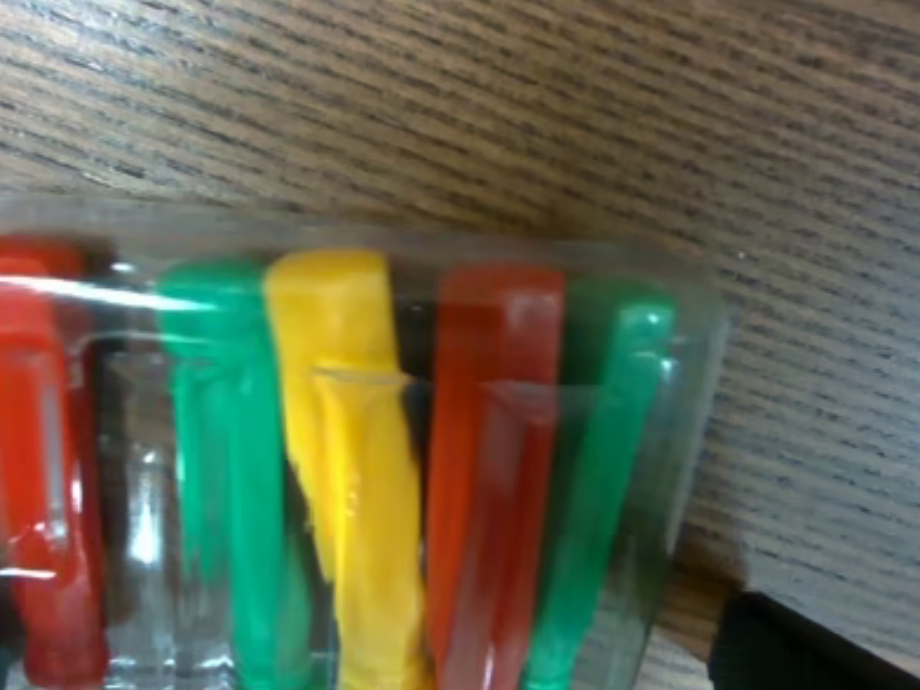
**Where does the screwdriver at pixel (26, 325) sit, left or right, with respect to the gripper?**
left

